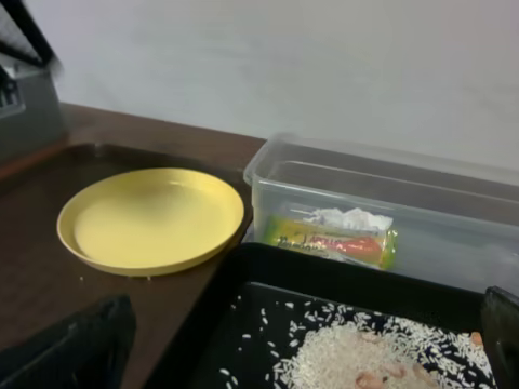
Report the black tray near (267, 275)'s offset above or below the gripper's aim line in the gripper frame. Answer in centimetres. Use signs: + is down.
13.1

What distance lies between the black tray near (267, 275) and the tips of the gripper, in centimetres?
23.3

